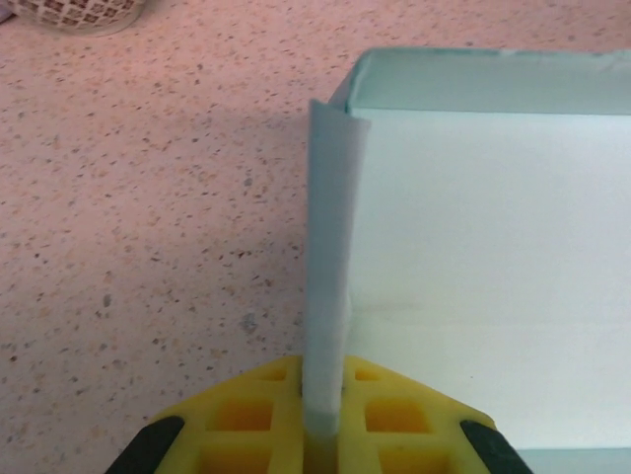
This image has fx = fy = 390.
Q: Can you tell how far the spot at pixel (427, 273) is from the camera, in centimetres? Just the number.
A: 9.6
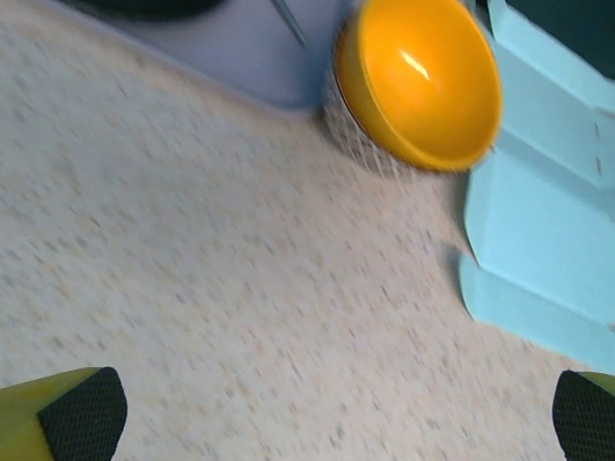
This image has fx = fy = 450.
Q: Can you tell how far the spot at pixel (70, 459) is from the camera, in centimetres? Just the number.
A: 7.9
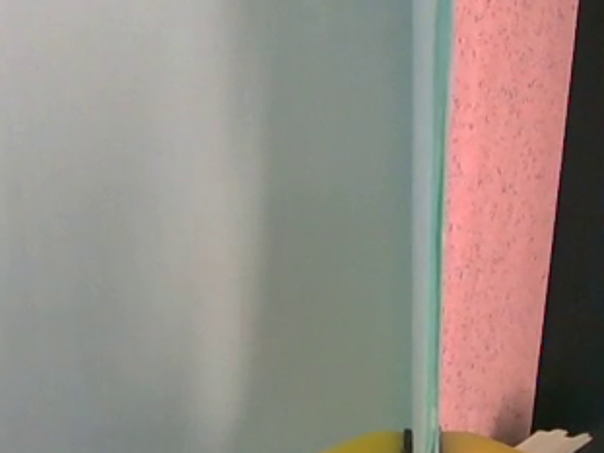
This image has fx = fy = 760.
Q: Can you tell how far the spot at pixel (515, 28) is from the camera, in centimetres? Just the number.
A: 38.8
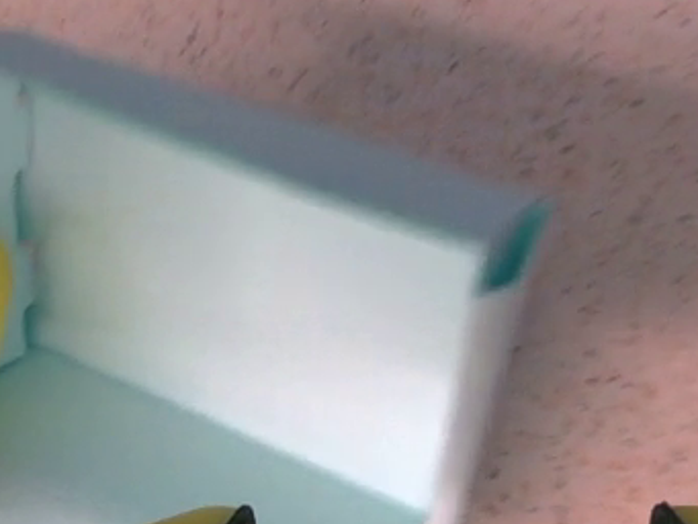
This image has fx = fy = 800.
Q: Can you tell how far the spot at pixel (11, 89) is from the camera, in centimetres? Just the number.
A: 21.3
